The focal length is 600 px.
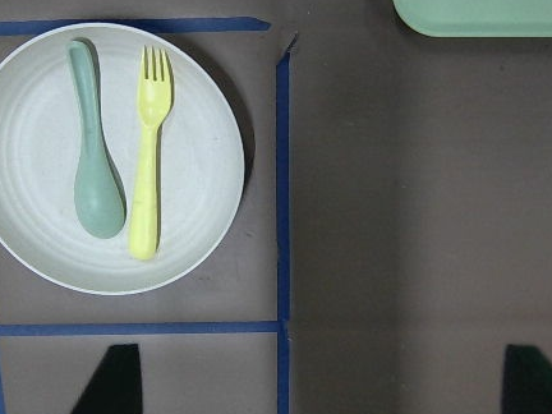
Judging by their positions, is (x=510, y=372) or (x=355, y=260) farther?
(x=355, y=260)

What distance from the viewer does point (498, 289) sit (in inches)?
19.27

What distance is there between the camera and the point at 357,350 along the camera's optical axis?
0.50 metres

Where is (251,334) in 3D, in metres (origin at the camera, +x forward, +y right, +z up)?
(0.499, -0.021, -0.104)

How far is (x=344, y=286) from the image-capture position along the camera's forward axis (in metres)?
0.49

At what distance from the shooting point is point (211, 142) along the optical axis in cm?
44.6

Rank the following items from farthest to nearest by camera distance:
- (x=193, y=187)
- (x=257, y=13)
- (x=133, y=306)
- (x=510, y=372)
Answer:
(x=133, y=306) → (x=193, y=187) → (x=257, y=13) → (x=510, y=372)

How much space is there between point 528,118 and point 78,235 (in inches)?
14.08

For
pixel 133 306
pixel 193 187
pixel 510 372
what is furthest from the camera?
pixel 133 306

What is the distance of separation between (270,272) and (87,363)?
0.17 m

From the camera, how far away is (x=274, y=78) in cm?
43.6

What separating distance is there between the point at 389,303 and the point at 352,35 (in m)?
0.22

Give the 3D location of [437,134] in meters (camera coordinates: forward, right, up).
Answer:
(0.450, 0.122, 0.055)

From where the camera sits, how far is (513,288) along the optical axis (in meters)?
0.49

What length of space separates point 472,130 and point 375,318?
0.555 ft

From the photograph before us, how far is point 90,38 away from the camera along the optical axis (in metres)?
0.41

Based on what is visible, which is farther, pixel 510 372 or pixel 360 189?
pixel 360 189

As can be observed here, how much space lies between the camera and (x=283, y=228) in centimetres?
47.2

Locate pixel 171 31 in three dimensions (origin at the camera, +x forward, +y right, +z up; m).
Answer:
(0.425, -0.076, 0.127)

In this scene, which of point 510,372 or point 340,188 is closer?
point 510,372

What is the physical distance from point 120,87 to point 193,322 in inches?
7.80

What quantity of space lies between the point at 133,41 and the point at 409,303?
29.6 centimetres

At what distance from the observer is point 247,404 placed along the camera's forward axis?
0.52 meters
